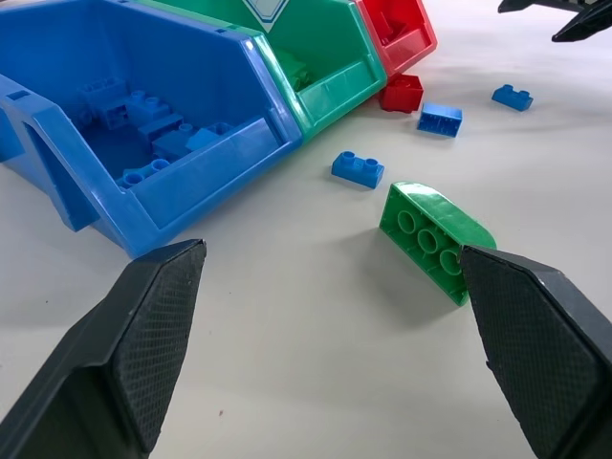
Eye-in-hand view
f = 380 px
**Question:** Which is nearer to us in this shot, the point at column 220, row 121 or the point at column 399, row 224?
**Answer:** The point at column 399, row 224

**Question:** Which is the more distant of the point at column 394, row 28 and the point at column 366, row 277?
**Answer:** The point at column 394, row 28

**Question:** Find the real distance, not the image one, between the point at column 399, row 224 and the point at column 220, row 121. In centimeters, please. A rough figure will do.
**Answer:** 12 cm

